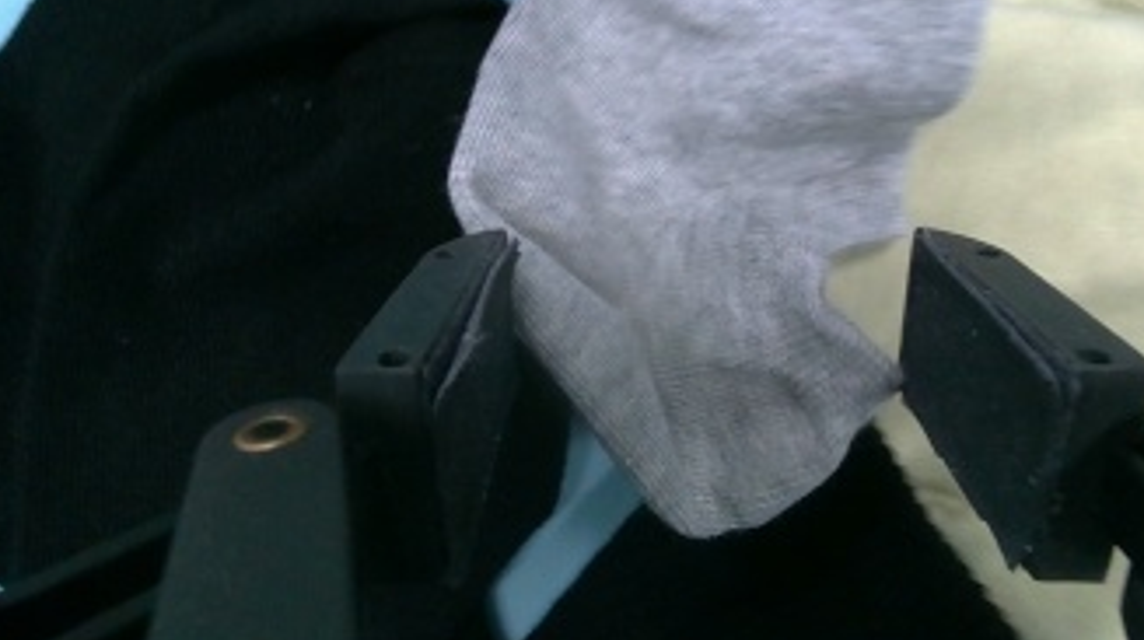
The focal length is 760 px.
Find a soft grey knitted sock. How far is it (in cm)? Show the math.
Location: (736, 43)
Edges: (479, 90), (897, 190)
Size in the image = √((897 - 479)² + (190 - 90)²) = 430 px
True size ≈ 6.3 cm
Distance = focal length × true size / size in the image = 760 × 6.3 / 430 = 11.1 cm
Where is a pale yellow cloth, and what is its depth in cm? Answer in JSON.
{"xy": [1093, 162], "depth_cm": 13.3}
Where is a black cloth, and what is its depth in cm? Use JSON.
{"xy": [176, 208], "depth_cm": 11.5}
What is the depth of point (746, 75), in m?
0.105
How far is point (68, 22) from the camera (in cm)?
12.4
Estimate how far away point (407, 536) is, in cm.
7.0
